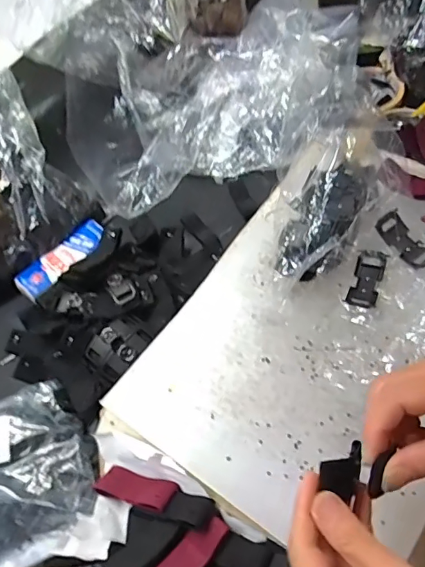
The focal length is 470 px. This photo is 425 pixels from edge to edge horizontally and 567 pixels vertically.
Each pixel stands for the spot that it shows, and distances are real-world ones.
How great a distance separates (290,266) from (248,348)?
0.077 m

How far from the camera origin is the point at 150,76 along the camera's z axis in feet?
1.863

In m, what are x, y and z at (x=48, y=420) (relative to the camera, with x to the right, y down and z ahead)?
(-0.143, 0.123, 0.432)

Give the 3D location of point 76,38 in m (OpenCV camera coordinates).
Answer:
(-0.163, -0.297, 0.643)

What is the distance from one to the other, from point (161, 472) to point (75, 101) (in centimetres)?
43.7

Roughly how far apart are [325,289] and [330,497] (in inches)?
8.06

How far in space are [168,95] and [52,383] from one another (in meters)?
0.347

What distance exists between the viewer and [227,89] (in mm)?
587

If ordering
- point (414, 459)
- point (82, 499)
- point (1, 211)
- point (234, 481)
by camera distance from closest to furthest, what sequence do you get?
point (414, 459), point (234, 481), point (82, 499), point (1, 211)

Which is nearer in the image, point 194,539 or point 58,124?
point 194,539

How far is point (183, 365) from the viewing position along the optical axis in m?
0.404

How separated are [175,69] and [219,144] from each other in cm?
9.0

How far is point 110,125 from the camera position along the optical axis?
24.06 inches

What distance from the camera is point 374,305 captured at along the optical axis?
0.392m

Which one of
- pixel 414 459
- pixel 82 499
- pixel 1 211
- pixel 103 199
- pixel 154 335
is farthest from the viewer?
pixel 103 199

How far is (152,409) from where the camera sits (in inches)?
15.17

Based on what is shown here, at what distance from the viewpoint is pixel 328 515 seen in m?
0.237

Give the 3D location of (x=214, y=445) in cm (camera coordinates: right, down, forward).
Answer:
(0.2, 12.5, 35.7)

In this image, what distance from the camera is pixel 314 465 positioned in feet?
1.078

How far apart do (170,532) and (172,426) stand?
78mm

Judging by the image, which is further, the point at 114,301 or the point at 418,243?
the point at 114,301

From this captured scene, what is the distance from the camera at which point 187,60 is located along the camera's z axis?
1.715ft
